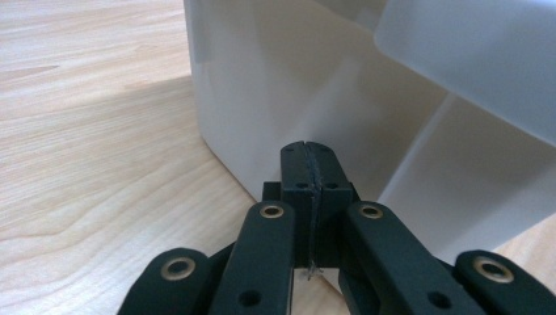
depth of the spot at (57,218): 0.147 meters.
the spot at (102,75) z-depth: 0.235 meters.
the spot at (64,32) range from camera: 0.274 meters.
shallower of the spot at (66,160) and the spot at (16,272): The spot at (16,272).
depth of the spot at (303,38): 0.086 meters.
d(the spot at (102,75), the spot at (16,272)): 0.164 meters.
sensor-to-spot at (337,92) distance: 0.086 meters.
